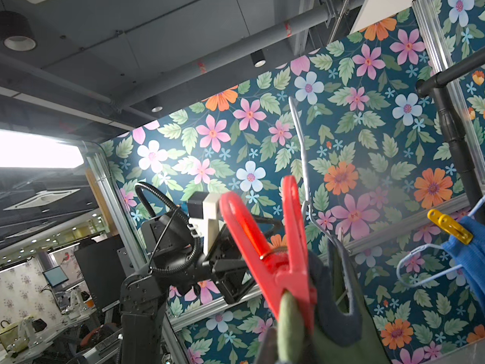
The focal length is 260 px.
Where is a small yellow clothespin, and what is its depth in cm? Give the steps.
Location: (443, 219)
Endpoints: (429, 210), (470, 241)
Span in pixels = sqrt((470 - 429)^2 + (241 - 210)^2) = 51 px
Actual span ≈ 5.6 cm
Depth = focal length * actual span / span in pixels = 260 * 5.6 / 51 = 28.5 cm
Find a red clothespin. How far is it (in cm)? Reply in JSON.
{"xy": [279, 270], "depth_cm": 9.2}
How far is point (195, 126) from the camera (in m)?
0.760
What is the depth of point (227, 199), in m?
0.109
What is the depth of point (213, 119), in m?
0.760
